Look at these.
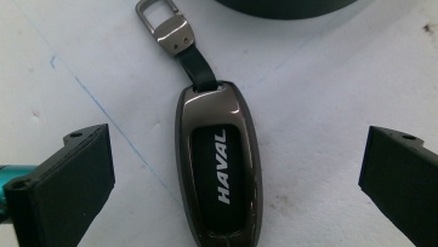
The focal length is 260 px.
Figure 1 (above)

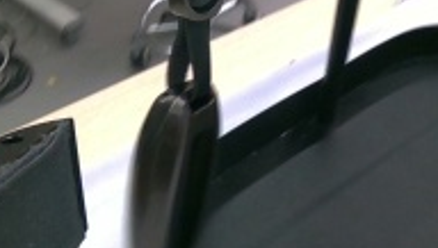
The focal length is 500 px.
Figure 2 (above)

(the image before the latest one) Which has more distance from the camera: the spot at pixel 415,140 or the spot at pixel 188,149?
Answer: The spot at pixel 188,149
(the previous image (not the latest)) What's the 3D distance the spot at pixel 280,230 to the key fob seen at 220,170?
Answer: 4.9 cm
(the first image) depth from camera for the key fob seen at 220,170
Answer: 13.1 cm
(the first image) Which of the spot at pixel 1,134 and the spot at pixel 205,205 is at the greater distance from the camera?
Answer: The spot at pixel 1,134
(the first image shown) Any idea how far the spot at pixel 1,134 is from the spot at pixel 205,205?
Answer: 12.9 cm
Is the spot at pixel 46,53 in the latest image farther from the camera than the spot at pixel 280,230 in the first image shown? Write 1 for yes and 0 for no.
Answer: 1
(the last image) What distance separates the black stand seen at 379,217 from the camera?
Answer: 27.4 cm
